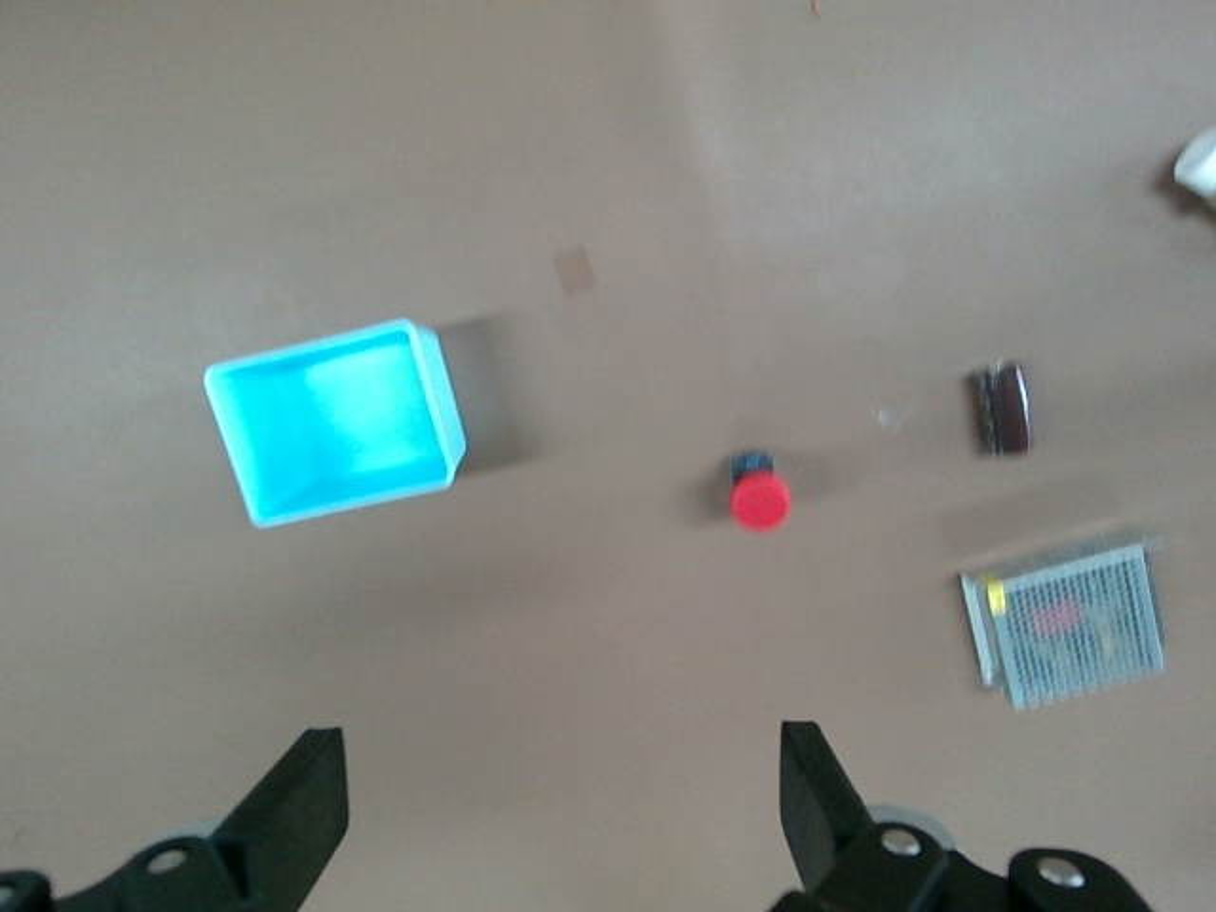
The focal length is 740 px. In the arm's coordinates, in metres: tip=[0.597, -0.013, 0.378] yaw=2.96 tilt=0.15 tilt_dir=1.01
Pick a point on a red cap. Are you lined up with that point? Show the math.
Red cap: at (762, 502)
Spot straight below the gripper: (629, 429)
Error right in the image ≈ 0.087 m
Error up in the image ≈ -0.035 m
Image right, in the arm's axes = (cos(yaw), sin(yaw)) = (cos(2.96), sin(2.96)) = (-0.984, 0.181)
Image up, in the arm's axes = (-sin(yaw), cos(yaw)) = (-0.181, -0.984)
Move = error right · image right + error up · image up = 0.087 · (-0.984, 0.181) + (-0.035) · (-0.181, -0.984) = (-0.079, 0.050) m
Target = tip + move = (0.597, -0.013) + (-0.079, 0.050) = (0.518, 0.037) m
Length of the move = √((-0.079)² + 0.050²) = 0.093 m
Lined up (within 0.02 m)? 0.093 ≥ 0.02, so no
